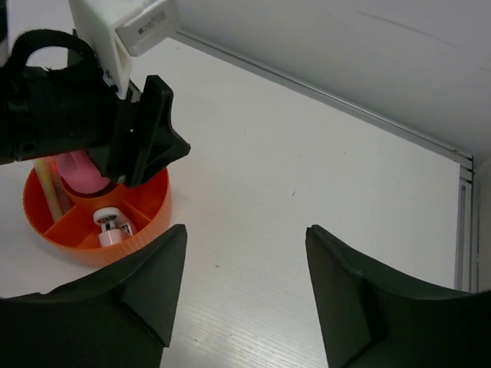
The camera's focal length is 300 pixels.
<question>Does dragging the cream stick near [51, 188] leftward take it away from the middle of the image?</question>
<answer>yes</answer>
<question>After spinning the image half a turn, is the cream stick near [51, 188] on the left-hand side?</question>
<answer>no</answer>
